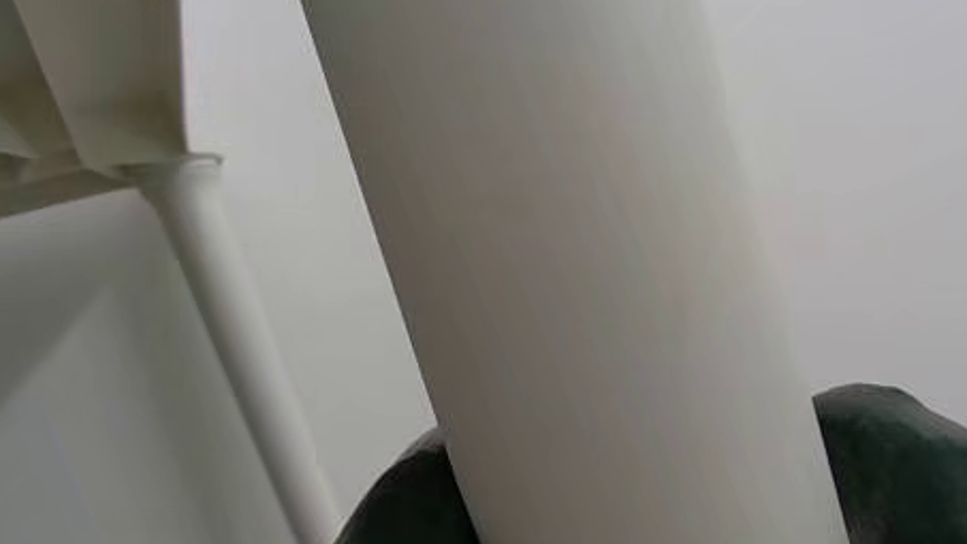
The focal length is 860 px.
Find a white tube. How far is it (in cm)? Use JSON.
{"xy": [500, 9], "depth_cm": 5.9}
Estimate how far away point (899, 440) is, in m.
0.071
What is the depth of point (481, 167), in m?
0.062
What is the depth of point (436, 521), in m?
0.072
